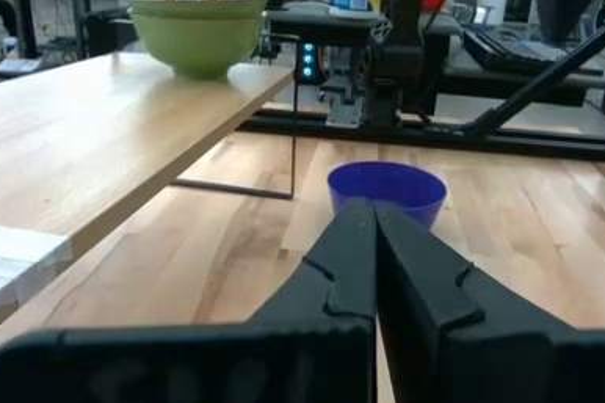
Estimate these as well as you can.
Projected onto the approach axis, the distance from the fingertips to the blue bowl @ x=398, y=184 comes to 40 centimetres.
The lateral shift required before the jaws line up with the blue bowl @ x=398, y=184 is 6 centimetres right.
